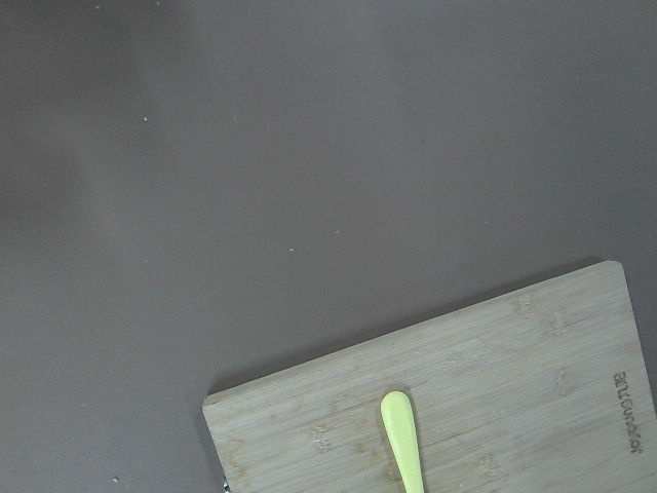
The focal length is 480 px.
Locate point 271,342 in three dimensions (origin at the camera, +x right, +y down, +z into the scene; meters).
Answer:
(-0.042, 0.068, 0.348)

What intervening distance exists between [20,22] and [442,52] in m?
0.288

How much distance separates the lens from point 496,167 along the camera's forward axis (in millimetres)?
361

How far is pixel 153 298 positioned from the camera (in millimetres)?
335

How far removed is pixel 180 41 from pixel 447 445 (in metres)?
0.344

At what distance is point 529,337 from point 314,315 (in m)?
0.161

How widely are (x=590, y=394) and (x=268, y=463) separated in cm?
24.9

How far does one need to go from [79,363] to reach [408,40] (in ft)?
1.068

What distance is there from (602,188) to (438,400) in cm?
20.8

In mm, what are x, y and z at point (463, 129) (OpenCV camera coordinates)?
(100, -89, 355)

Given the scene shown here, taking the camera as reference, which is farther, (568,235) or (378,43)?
(568,235)

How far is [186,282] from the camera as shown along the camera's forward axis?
1.106 feet

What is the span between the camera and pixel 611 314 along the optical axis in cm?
36.5

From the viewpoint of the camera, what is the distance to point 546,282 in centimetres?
35.9

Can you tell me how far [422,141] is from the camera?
1.154 feet

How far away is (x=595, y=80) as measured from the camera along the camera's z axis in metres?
0.366

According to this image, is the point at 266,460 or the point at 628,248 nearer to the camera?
the point at 266,460

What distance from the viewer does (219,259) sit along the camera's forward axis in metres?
0.339

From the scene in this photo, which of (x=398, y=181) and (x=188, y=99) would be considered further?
(x=398, y=181)

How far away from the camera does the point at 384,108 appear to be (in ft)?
1.135

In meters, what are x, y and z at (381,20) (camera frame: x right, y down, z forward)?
(0.037, -0.164, 0.341)
